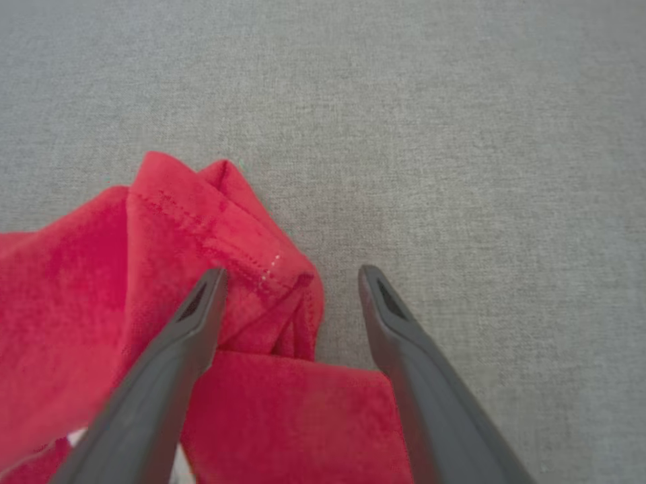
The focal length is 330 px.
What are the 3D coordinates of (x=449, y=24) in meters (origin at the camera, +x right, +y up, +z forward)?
(0.068, 0.118, 0.188)

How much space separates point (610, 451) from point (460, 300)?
7.2cm

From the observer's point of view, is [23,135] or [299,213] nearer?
[299,213]

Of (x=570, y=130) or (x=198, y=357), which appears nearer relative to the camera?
(x=198, y=357)

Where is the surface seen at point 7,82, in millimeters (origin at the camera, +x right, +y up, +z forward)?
(-188, 96, 185)

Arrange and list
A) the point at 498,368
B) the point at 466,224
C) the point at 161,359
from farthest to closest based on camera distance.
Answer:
the point at 466,224, the point at 498,368, the point at 161,359

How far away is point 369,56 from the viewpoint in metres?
0.178

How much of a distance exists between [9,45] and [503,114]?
0.980 feet

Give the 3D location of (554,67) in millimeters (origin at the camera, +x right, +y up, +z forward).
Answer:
(116, 87, 173)

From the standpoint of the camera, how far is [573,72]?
0.172 meters

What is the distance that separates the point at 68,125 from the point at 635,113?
28.2cm

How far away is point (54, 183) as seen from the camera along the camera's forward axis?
15.3 cm

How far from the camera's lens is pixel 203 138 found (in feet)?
0.525

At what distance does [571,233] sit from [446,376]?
0.346 feet

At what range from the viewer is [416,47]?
0.591ft

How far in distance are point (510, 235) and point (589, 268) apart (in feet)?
0.106

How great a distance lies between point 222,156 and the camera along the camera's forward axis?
0.156 meters

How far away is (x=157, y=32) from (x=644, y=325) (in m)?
0.280

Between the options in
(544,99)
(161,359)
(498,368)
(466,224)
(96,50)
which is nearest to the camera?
(161,359)

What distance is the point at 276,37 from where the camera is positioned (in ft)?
0.616

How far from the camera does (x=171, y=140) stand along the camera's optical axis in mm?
160

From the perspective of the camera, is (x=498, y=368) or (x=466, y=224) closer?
(x=498, y=368)

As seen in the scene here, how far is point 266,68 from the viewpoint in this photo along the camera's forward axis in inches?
6.99
